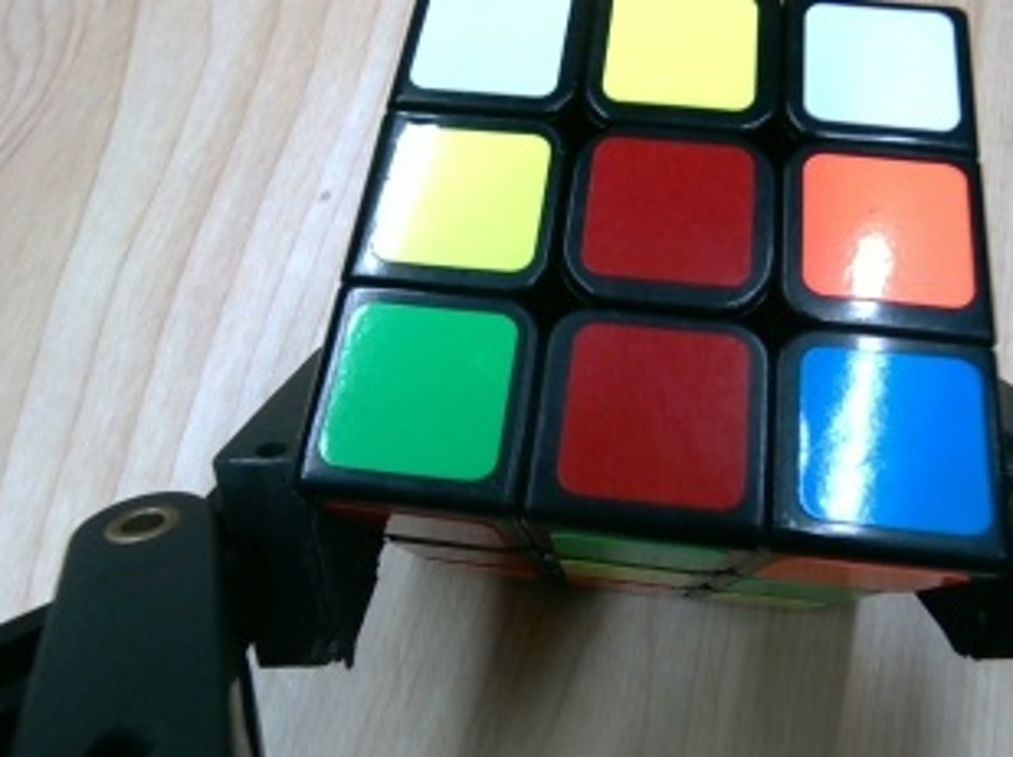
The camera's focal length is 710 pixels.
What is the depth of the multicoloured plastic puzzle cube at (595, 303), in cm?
6.5
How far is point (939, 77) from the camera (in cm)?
7.2
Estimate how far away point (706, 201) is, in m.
0.067
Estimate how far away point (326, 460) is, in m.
0.061
